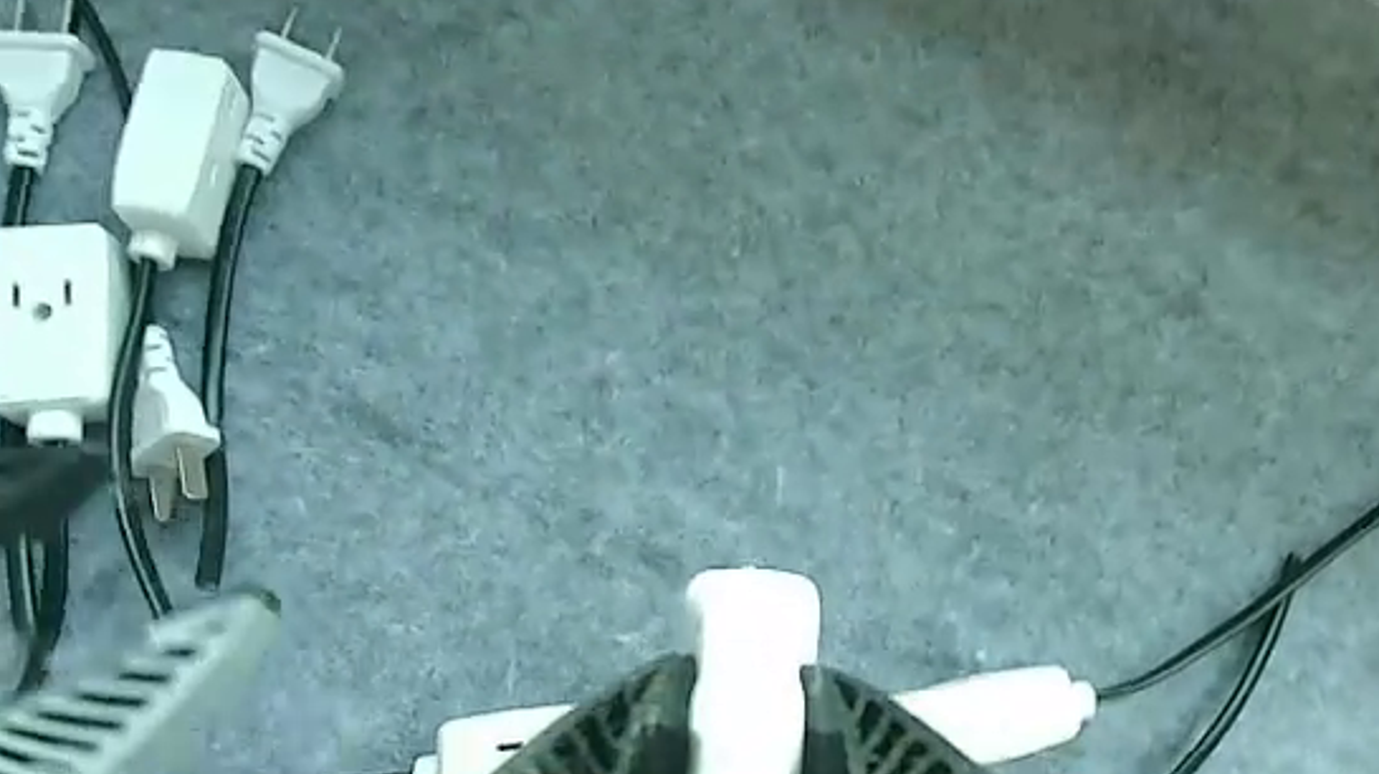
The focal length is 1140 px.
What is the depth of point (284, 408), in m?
0.317
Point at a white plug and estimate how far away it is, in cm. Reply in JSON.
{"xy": [175, 438], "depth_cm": 29.5}
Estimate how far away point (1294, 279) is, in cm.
37.4
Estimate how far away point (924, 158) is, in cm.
37.0
